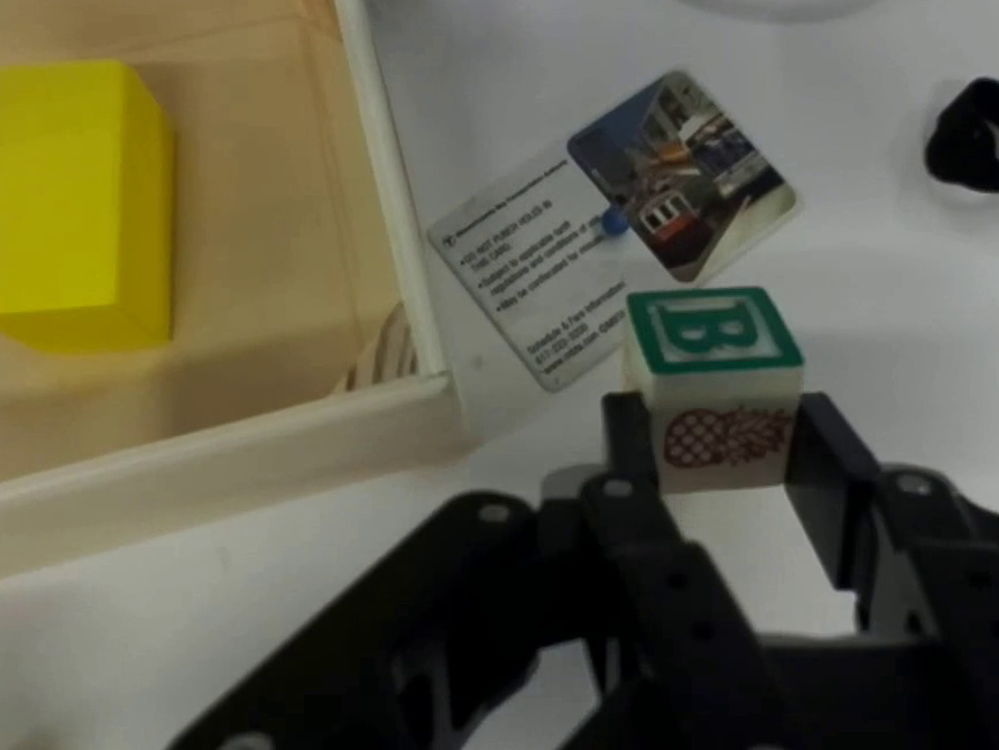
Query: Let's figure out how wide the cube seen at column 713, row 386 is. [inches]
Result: 1.2 inches
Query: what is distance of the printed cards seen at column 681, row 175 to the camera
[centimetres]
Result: 22.6 centimetres
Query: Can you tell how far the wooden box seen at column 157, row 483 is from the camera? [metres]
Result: 0.149 metres
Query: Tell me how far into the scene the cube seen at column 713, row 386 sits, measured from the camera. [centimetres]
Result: 15.6 centimetres
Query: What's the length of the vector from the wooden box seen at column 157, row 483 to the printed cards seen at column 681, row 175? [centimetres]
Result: 14.6 centimetres
